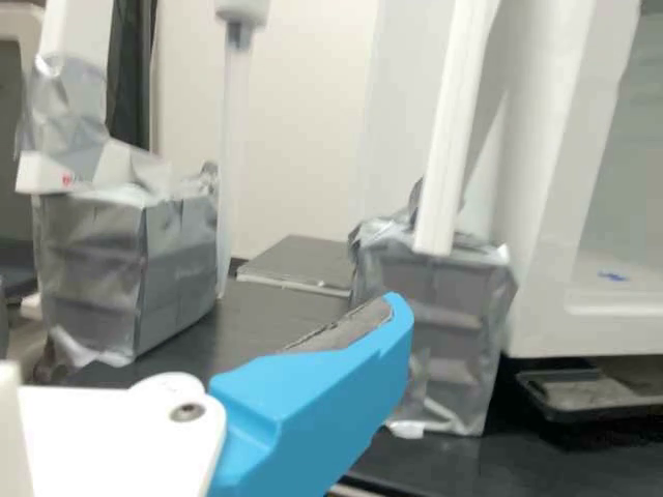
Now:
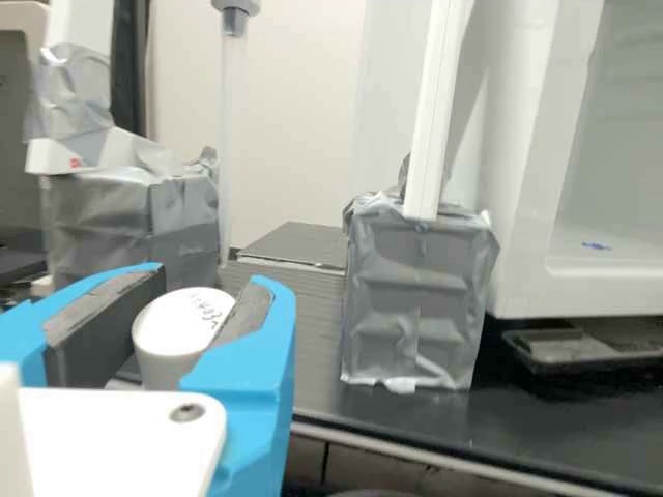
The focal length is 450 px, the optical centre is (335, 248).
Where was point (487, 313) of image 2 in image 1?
[502, 353]
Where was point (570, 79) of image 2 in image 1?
[597, 106]
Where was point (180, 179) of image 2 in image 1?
[178, 199]
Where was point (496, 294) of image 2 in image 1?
[511, 332]
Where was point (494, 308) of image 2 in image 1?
[509, 346]
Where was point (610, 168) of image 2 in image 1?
[627, 190]
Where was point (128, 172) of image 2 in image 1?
[123, 191]
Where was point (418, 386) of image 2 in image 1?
[425, 430]
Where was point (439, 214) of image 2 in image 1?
[453, 248]
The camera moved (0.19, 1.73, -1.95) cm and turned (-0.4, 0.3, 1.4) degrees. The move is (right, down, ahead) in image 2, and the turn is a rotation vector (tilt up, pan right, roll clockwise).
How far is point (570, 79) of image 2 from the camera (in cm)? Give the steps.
In image 1: (597, 106)
Lens distortion: small
Without the rotation = (597, 106) rotated by (0.4, -0.3, -1.4) degrees = (591, 97)
Disparity in x = 591 - 570 = 21 px
Pixels from centre = 591 - 335 = 256 px
Depth = (focal length * move right - pixels from centre * move ahead) / disparity = (450 * 0.19 - 256 * (-1.95)) / 21 = (85.5 - (-499.2)) / 21 = 584.7 / 21 = 27.8 cm
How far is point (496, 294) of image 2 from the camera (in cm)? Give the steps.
In image 1: (511, 332)
Lens distortion: small
Without the rotation = (511, 332) rotated by (0.4, -0.3, -1.4) degrees = (510, 324)
Disparity in y = 324 - 294 = 30 px
Pixels from centre = 324 - 248 = 76 px
Depth = (focal length * move down - pixels from centre * move ahead) / disparity = (450 * 1.73 - 76 * (-1.95)) / 30 = (778.5 - (-148.2)) / 30 = 926.7 / 30 = 30.9 cm
